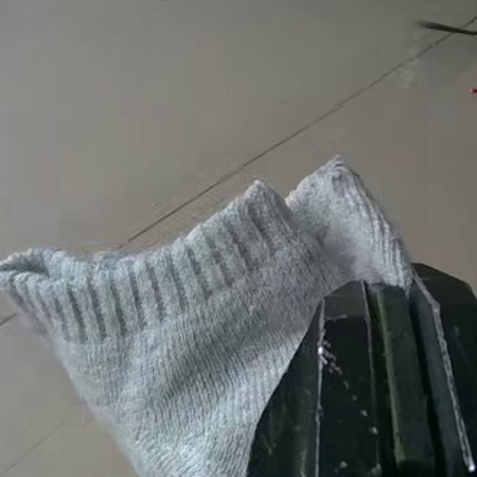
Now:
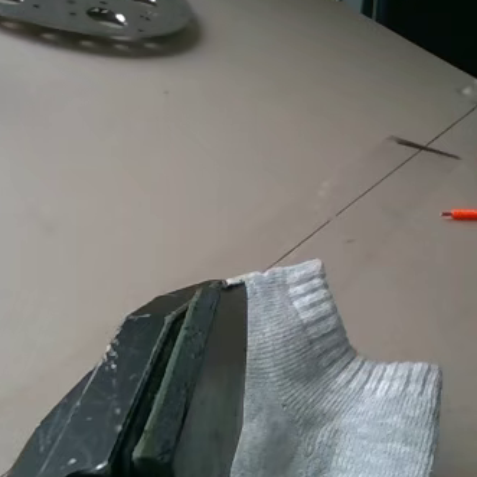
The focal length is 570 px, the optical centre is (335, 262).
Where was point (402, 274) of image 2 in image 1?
[427, 152]
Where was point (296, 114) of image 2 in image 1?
[308, 8]
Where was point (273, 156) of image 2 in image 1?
[281, 49]
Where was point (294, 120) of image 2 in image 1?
[306, 14]
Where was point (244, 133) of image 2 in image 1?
[249, 31]
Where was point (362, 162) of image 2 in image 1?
[383, 47]
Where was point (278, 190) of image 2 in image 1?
[286, 81]
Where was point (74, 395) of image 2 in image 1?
on the gripper
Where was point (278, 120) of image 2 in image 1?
[288, 15]
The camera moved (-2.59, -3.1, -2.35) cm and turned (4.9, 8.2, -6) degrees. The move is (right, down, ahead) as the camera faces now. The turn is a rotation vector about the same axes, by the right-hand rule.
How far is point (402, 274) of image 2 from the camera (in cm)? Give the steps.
Same point in image 1: (427, 152)
Lens distortion: small
With the camera's turn undone = (427, 152) rotated by (-4.9, -8.2, 6) degrees = (352, 209)
Shift in y = 209 − 274 = -65 px
Pixels from centre = 209 − 262 = -53 px
Depth = (focal length × move down − pixels from centre × move ahead) / shift = (570 × (-3.1) − (-53) × (-2.35)) / (-65) = (-1767 − 124.55) / (-65) = -1891.55 / (-65) = 29.1 cm
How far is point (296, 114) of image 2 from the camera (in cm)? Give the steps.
Same point in image 1: (308, 8)
Lens distortion: small
With the camera's turn undone = (308, 8) rotated by (-4.9, -8.2, 6) degrees = (251, 56)
Shift in y = 56 − 114 = -58 px
Pixels from centre = 56 − 262 = -206 px
Depth = (focal length × move down − pixels from centre × move ahead) / shift = (570 × (-3.1) − (-206) × (-2.35)) / (-58) = (-1767 − 484.1) / (-58) = -2251.1 / (-58) = 38.8 cm
